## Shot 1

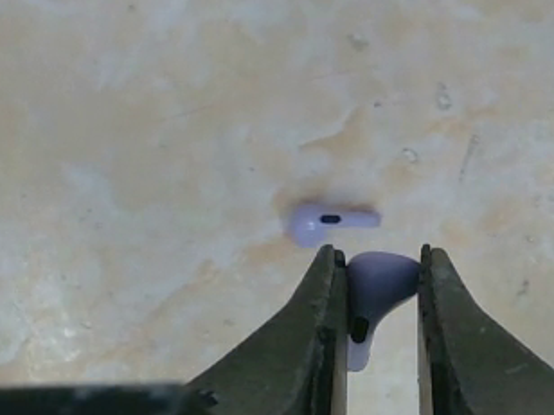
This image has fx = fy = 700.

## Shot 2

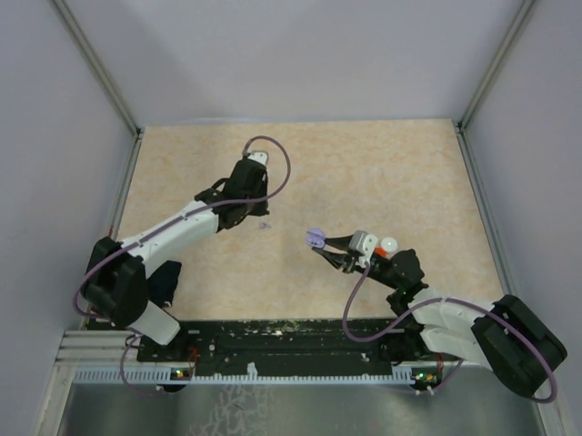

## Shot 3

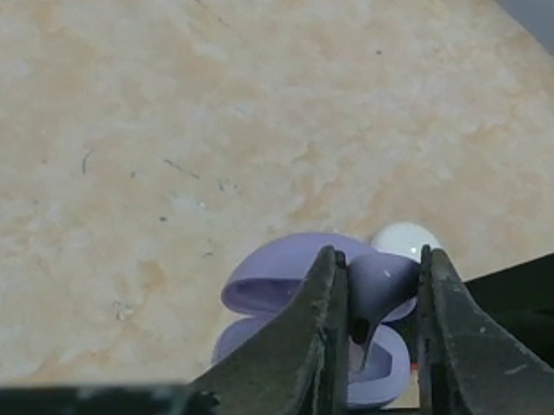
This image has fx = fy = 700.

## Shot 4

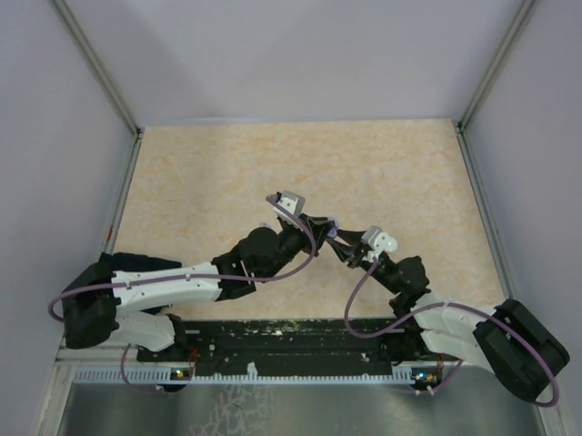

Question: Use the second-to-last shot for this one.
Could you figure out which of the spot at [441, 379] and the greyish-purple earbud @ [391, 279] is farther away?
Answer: The greyish-purple earbud @ [391, 279]

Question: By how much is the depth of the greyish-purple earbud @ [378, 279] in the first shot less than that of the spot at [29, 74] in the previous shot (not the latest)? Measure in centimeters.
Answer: 31.7 centimeters

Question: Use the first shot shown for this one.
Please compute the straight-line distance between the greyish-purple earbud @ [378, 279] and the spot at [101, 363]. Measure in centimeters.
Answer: 16.3 centimeters

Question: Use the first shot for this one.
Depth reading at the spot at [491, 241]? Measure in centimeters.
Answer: 26.3 centimeters

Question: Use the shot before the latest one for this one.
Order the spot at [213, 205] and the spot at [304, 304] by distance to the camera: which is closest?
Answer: The spot at [304, 304]

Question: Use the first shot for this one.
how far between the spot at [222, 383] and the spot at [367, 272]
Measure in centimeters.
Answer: 7.0 centimeters

